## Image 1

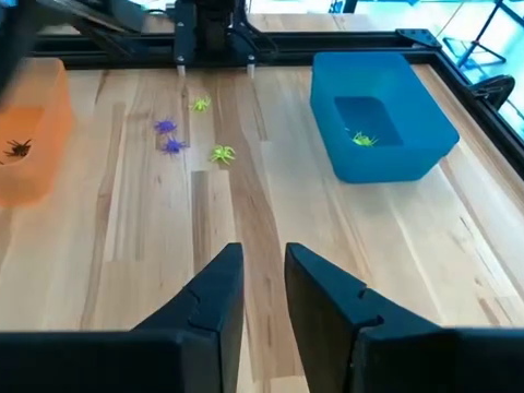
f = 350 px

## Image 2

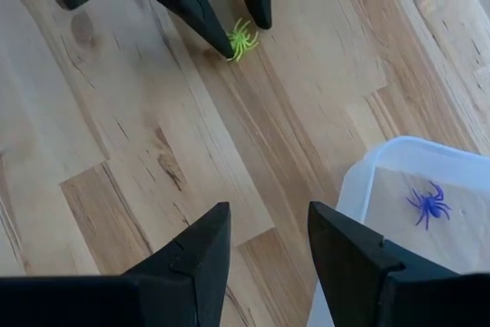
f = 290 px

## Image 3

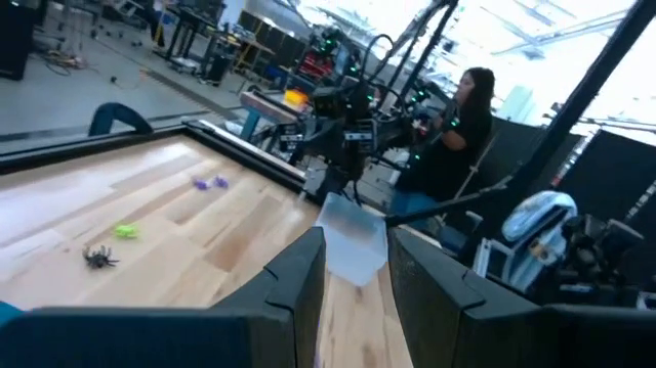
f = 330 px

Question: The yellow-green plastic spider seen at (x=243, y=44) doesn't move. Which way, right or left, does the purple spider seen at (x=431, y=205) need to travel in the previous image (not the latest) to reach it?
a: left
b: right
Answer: a

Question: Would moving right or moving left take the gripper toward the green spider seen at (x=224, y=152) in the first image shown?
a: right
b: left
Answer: b

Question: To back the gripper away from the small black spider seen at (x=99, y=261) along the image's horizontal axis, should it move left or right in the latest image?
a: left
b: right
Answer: b

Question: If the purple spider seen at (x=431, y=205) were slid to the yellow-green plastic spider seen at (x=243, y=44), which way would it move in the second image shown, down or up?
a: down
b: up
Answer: b

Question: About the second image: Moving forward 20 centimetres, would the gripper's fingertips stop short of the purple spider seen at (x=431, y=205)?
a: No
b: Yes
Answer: a

